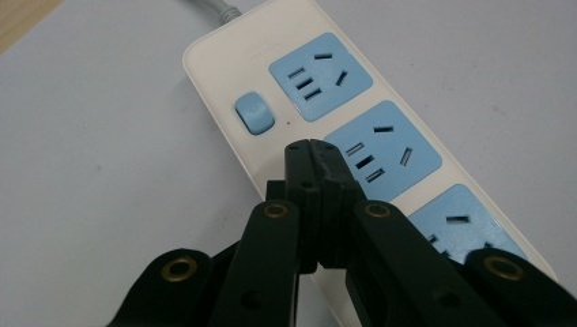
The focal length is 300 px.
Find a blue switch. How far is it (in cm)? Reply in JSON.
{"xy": [253, 113], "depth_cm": 12.3}
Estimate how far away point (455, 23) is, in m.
0.173
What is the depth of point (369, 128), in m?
0.119
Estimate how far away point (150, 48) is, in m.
0.178
